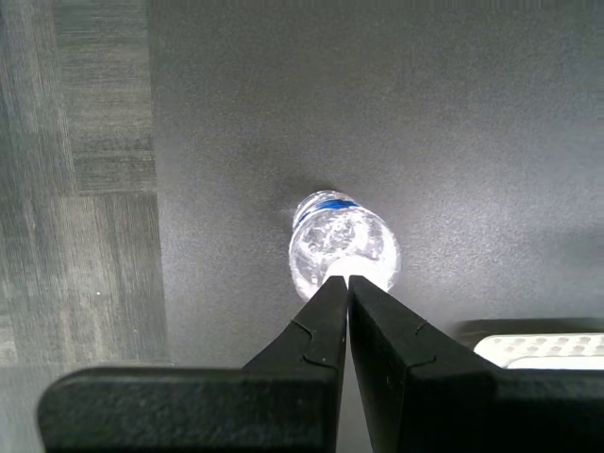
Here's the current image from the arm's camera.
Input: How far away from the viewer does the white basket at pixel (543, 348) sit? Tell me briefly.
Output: Maybe 14.5 inches.
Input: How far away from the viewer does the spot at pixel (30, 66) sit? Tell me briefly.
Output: About 46.5 inches from the camera.
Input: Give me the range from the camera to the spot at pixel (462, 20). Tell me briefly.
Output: Maybe 13.2 inches.
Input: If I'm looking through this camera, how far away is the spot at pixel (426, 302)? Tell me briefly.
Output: The depth is 15.0 inches.
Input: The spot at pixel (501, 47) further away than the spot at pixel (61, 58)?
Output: no
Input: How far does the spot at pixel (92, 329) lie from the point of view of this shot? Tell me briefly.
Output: It's roughly 53.6 inches from the lens.
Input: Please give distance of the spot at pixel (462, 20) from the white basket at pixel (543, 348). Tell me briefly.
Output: Looks like 13.0 inches.
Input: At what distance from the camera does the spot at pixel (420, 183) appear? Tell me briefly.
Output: Close to 14.2 inches.
